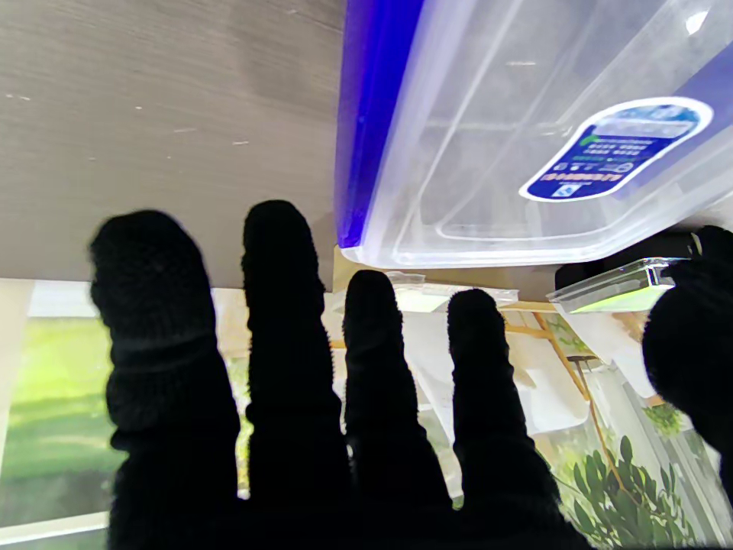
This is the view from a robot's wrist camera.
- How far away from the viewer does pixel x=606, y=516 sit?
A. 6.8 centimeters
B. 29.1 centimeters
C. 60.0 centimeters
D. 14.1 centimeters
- C
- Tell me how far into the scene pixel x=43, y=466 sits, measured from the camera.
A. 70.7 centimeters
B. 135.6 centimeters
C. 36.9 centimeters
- C
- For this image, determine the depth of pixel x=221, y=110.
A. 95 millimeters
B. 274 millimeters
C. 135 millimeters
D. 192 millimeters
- D
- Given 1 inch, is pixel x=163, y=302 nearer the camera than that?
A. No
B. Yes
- A
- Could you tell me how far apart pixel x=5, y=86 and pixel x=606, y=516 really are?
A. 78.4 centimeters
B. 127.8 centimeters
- A
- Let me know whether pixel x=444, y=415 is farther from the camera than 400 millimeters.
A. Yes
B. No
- A
